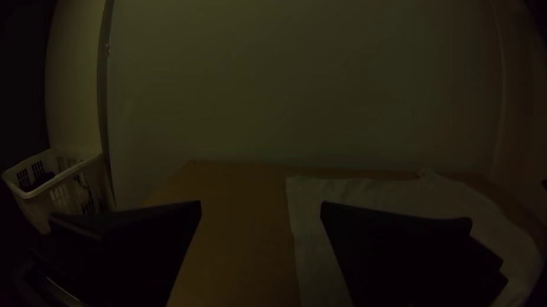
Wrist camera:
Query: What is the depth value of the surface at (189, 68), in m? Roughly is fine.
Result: 0.50 m
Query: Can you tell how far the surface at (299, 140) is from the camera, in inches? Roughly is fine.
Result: 23 in
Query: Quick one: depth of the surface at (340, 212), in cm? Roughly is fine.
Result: 8 cm
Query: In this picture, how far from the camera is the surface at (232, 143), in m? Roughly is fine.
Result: 0.58 m
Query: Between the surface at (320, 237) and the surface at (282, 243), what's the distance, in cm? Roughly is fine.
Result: 6 cm
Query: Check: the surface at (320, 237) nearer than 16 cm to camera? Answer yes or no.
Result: No
